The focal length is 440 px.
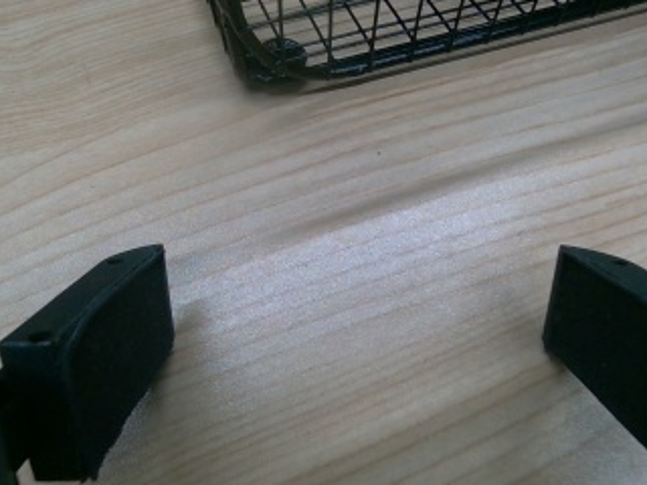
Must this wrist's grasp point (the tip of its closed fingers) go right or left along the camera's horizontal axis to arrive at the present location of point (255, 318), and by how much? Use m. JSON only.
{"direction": "left", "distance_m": 0.023}

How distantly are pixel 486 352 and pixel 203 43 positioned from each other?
0.128 metres

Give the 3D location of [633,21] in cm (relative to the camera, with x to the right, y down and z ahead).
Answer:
(10.7, -7.7, 15.3)

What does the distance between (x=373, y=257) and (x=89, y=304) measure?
6.6 cm

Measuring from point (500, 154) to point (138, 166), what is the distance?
102 mm

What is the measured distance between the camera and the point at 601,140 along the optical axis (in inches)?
5.07

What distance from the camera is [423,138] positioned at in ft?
0.421

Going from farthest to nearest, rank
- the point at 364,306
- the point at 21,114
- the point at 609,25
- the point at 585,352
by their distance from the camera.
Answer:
the point at 609,25 → the point at 21,114 → the point at 364,306 → the point at 585,352

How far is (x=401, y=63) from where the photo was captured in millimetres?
137

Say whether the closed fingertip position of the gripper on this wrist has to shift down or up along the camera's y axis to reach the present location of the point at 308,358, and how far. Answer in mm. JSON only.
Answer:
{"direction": "down", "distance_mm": 19}

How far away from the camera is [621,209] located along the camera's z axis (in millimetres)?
118

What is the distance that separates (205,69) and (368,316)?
9.5cm

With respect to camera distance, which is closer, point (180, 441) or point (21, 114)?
point (180, 441)

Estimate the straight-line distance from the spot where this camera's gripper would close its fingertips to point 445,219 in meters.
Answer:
0.029

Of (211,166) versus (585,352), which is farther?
(211,166)

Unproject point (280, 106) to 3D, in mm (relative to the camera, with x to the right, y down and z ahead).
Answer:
(-13, -41, 133)

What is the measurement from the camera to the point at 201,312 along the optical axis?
103mm

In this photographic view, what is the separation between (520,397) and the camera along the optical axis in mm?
96

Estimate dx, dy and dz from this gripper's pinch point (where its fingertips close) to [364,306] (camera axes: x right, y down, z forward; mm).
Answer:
(3, 8, -9)

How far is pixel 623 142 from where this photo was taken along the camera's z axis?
12.9 cm

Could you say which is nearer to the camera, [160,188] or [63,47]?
[160,188]

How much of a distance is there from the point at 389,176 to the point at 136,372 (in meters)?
0.080

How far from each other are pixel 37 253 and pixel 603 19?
0.193m

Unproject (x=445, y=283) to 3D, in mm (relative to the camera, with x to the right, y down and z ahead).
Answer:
(30, 10, 108)

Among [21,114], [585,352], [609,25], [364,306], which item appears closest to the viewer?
[585,352]

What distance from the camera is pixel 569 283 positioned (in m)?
0.081

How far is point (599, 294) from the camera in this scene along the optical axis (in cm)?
7.3
